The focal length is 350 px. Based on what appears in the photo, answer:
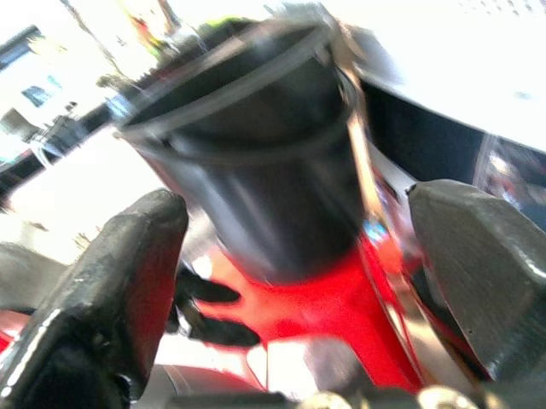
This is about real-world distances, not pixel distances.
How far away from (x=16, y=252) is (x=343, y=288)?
39.5 centimetres

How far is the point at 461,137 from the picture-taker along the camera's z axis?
0.278 metres

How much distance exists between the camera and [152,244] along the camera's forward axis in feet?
0.230

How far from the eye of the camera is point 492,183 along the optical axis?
27.2 cm

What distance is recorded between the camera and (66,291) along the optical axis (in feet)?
0.190

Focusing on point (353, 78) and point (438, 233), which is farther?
point (353, 78)

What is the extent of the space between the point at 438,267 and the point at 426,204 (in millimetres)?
17

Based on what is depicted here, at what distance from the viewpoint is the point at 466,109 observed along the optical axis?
0.251 meters

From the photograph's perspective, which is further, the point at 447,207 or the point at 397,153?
the point at 397,153

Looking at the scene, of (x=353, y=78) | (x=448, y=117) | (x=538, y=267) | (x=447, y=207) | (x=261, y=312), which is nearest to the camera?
(x=538, y=267)

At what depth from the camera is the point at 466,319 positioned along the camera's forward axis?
8.0 centimetres

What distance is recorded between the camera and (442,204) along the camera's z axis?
0.271ft

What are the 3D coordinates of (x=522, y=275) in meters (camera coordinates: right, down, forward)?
(0.044, 0.013, 0.060)

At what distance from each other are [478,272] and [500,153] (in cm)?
22.0

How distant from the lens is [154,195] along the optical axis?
0.303 feet

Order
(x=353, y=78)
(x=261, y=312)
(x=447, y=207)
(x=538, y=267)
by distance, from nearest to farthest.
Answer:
(x=538, y=267) < (x=447, y=207) < (x=353, y=78) < (x=261, y=312)

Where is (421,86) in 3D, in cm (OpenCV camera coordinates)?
(12.2, -9.5, 28.3)

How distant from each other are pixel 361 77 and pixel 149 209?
1.191ft

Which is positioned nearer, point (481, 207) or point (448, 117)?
point (481, 207)

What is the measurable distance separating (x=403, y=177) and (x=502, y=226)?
0.387 metres

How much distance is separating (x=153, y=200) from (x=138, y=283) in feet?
0.093

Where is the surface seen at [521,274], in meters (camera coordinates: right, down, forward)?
(0.044, 0.013, 0.060)

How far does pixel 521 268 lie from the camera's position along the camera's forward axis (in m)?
0.060
